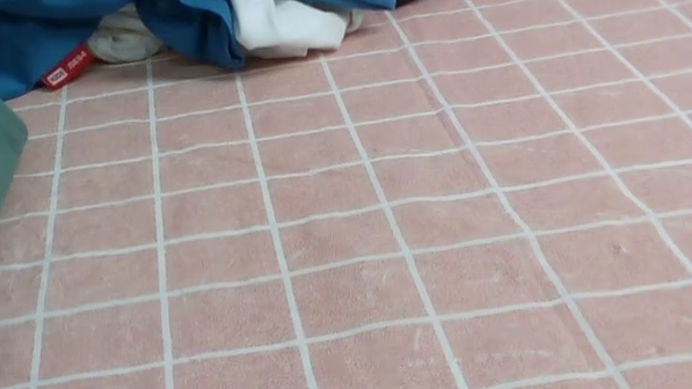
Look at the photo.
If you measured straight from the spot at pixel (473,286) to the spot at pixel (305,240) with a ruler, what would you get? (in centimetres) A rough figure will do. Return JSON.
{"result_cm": 7}
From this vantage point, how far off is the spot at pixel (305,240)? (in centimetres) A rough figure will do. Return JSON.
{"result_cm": 44}
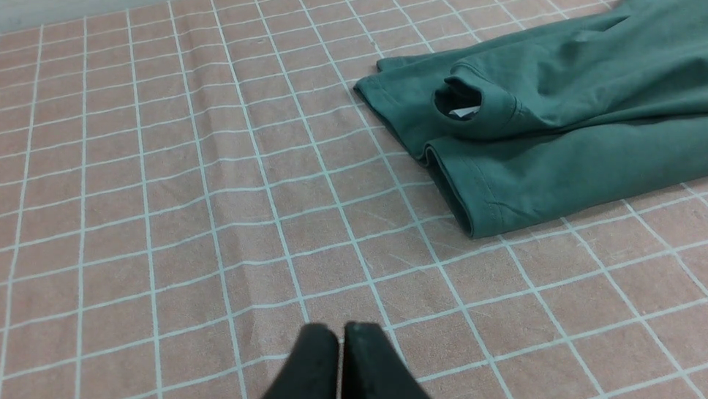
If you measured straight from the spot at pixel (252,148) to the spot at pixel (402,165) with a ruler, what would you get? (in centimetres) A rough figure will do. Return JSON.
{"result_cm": 13}
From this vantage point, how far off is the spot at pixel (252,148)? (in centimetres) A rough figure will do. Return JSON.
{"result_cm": 55}
